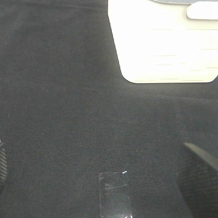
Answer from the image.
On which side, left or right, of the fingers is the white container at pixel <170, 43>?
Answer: right
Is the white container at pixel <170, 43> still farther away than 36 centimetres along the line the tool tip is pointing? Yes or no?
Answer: no
